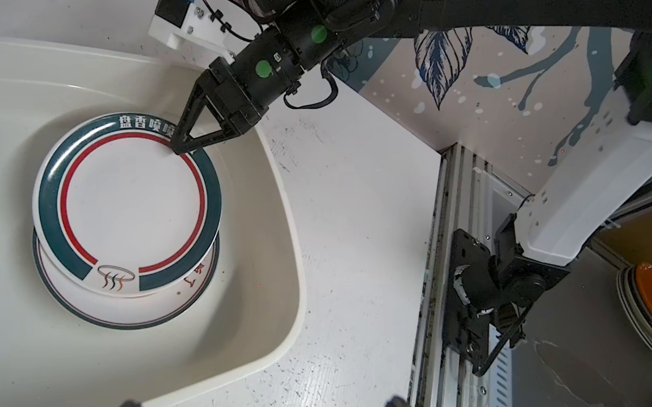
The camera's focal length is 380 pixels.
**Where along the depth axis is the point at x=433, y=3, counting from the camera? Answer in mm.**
around 313 mm

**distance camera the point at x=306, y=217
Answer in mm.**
around 532 mm

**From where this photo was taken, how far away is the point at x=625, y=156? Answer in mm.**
around 378 mm

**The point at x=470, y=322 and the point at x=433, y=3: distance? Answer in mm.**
around 428 mm

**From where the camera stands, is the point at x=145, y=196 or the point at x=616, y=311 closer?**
the point at x=145, y=196

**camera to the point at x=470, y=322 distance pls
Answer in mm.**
around 592 mm

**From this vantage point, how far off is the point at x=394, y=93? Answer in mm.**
around 791 mm

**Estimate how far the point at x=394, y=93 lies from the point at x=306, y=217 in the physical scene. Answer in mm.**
around 375 mm

